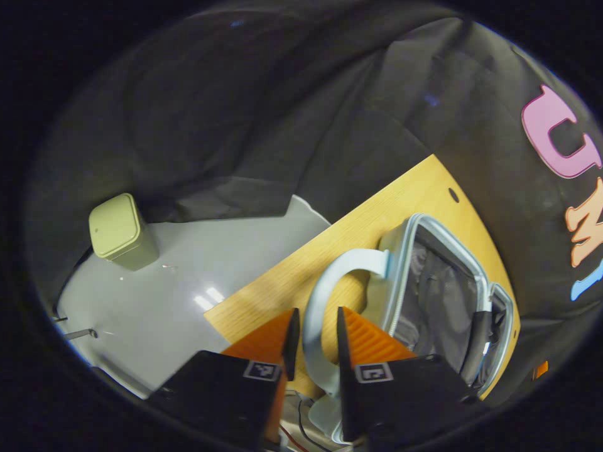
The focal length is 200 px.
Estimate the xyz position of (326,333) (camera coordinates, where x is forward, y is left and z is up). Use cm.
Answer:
(15.8, -2.0, -11.1)

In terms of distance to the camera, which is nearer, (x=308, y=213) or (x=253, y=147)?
(x=253, y=147)

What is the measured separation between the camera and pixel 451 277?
0.216 metres

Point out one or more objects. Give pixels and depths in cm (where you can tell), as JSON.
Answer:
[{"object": "curved suitcase handle", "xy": [330, 270], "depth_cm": 14.7}, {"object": "green lidded bin", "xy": [120, 232]}, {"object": "open case", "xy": [437, 295], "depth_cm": 19.5}, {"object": "grey floor", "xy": [205, 263], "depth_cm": 83.2}]

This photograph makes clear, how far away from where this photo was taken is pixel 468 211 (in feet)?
1.528

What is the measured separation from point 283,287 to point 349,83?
2.222ft

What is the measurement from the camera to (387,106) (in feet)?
1.745

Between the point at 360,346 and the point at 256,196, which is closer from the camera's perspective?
the point at 360,346

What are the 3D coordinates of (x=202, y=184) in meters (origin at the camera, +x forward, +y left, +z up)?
(0.640, 0.354, 0.165)

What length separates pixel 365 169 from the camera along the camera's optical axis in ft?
2.552

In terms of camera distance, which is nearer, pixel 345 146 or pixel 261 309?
pixel 261 309

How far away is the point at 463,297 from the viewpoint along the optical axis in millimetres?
205

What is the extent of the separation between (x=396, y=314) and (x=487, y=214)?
0.684m

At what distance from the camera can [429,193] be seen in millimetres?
380

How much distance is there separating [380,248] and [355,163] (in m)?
0.671

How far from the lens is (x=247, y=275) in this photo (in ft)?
2.915

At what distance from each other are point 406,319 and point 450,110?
2.223 ft

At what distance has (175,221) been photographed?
765 mm
